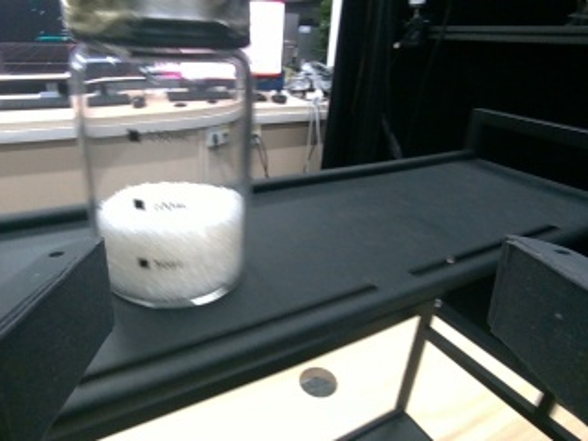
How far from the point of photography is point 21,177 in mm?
1215

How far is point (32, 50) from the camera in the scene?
5.669ft

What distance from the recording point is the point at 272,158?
1773mm

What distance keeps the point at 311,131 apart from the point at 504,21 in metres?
0.84

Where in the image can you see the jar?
(168, 184)

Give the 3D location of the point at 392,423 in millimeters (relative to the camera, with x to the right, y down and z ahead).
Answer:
(113, 235, 467)

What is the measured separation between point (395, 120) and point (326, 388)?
110.4cm

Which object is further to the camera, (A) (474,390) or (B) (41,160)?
(B) (41,160)

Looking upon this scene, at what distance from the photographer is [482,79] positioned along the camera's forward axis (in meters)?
1.15

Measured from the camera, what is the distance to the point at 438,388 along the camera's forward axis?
52.9 centimetres

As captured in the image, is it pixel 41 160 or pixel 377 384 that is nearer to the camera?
pixel 377 384

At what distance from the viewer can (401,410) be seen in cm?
48.4

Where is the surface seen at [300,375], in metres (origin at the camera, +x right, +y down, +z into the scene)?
(0.008, 0.204, 0.524)

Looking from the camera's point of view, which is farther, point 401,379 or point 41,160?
point 41,160

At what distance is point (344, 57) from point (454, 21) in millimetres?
333

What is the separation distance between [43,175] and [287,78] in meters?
1.26

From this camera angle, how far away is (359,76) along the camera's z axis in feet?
4.37

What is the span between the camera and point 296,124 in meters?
1.76
